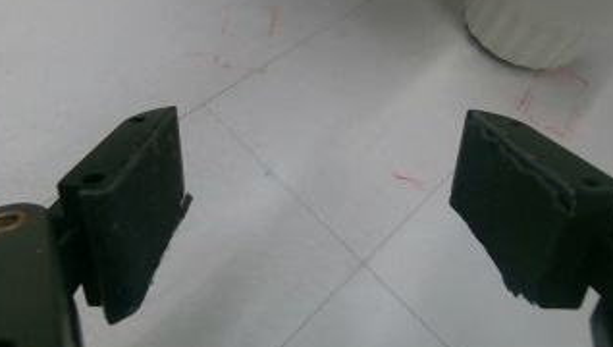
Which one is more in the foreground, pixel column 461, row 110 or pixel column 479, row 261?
Pixel column 479, row 261
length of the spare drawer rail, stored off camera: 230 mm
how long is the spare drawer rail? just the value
230 mm
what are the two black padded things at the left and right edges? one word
fingers
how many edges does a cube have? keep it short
12 edges
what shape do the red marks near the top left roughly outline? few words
a rough rectangle
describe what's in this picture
A black two-finger gripper is open over a white surface with thin pencil lines and red marks, with a white ridged object partly visible at the top right.
